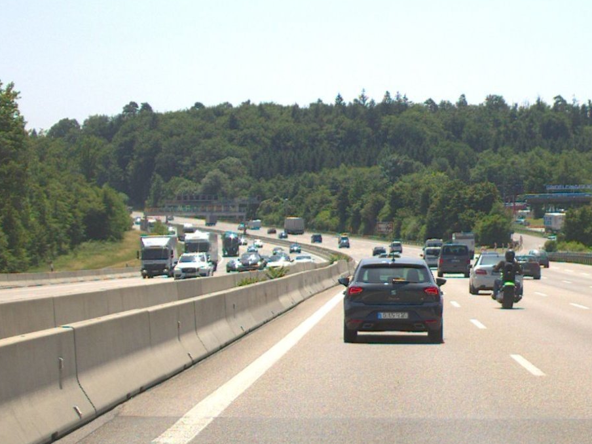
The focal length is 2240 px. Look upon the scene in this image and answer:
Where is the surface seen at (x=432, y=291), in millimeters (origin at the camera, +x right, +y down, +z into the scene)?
(2215, 1114, 36333)

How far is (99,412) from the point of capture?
19.1 meters

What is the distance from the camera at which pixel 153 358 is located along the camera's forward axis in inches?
966

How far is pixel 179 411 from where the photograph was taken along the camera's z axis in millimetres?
21369

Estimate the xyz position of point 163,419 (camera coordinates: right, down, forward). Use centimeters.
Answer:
(-120, 178, 2040)

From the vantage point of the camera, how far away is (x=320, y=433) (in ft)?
62.2

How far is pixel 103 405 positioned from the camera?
65.2 feet

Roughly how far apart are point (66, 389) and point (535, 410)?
5.35m

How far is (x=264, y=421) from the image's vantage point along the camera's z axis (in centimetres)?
2043

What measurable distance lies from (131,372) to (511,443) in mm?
5524

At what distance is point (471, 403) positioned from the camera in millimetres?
22834

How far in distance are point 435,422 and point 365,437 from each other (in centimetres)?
180

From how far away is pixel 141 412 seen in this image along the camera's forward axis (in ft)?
69.7

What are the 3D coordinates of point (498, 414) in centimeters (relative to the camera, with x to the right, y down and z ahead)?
(192, 182, 2117)

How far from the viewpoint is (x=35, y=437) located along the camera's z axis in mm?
16636
